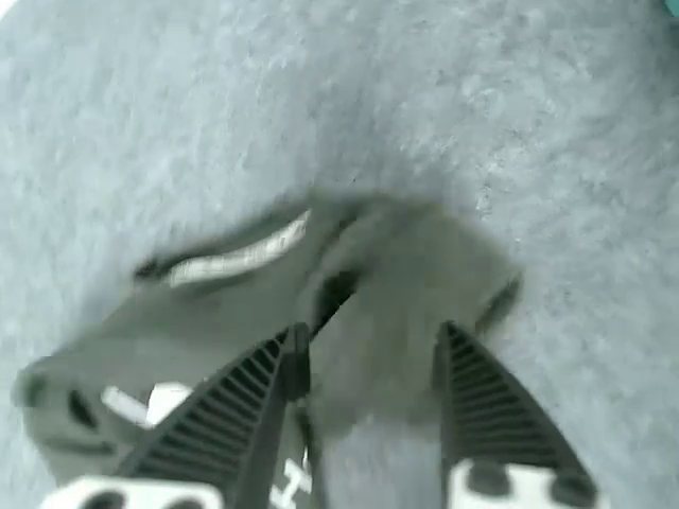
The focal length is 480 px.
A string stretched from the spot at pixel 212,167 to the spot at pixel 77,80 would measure 4 inches.
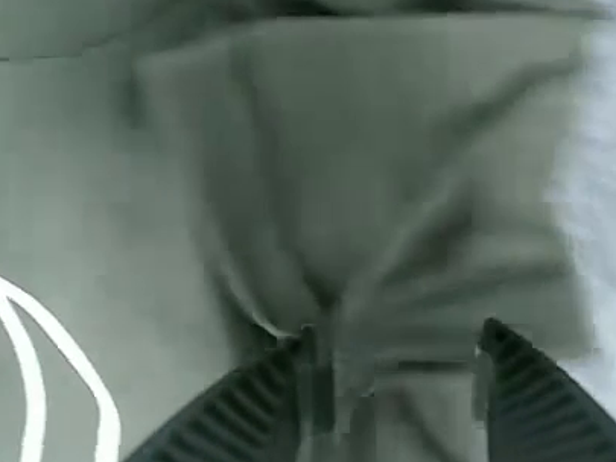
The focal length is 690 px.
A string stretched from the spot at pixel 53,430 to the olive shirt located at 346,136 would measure 4 inches.
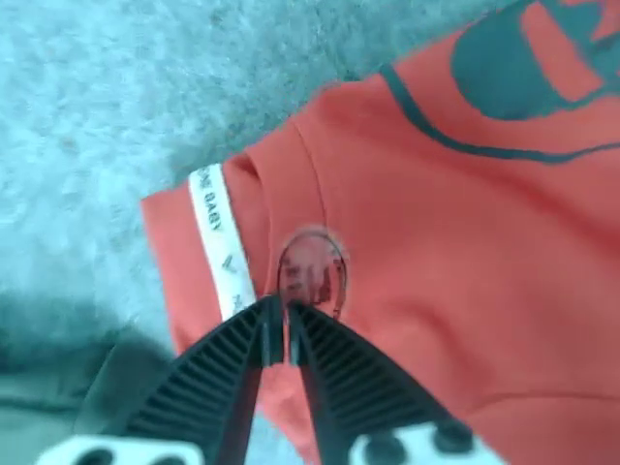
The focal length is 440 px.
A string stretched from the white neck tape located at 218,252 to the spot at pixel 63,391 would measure 3 inches.
